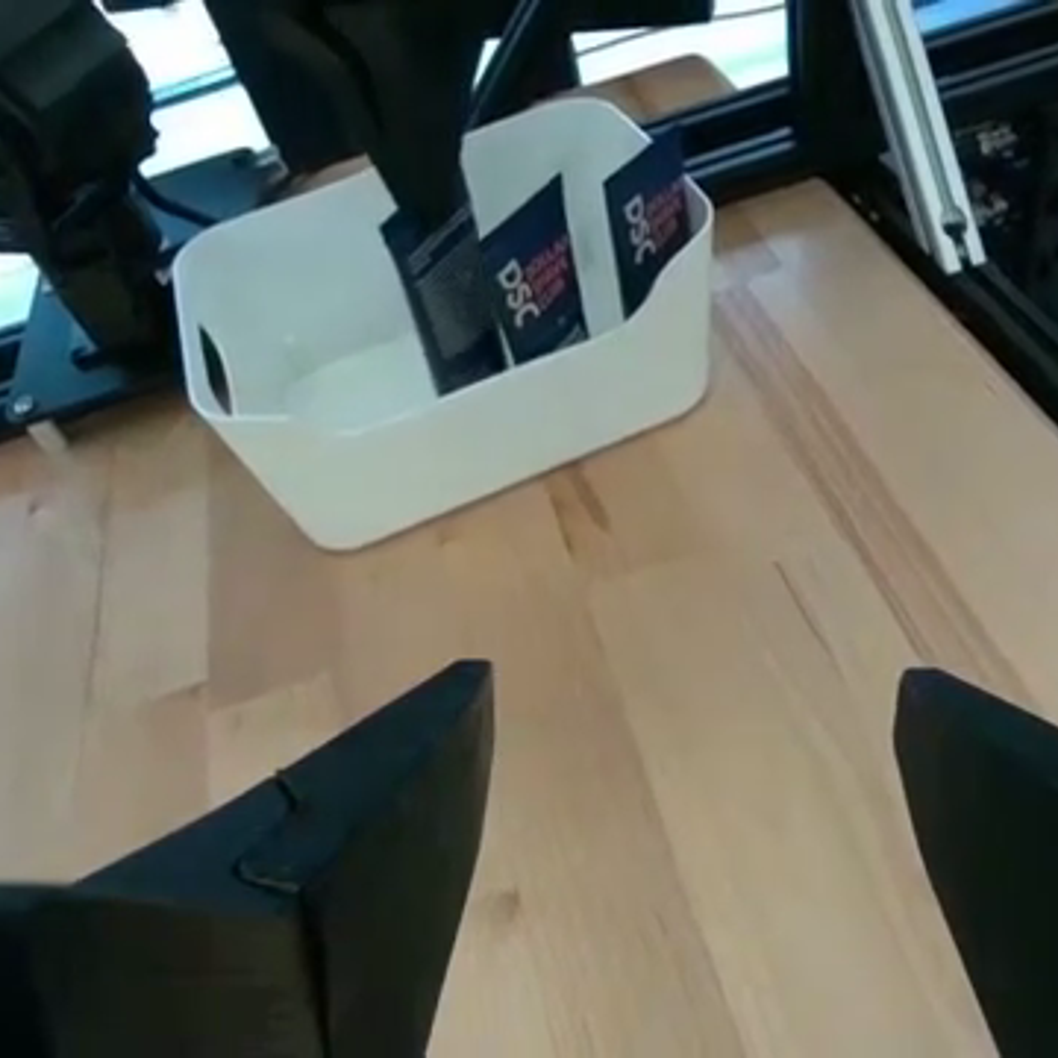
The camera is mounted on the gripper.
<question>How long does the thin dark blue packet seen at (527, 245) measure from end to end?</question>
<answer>Around 5.2 cm.</answer>
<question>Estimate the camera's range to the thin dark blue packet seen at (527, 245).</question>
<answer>Around 32.4 cm.</answer>
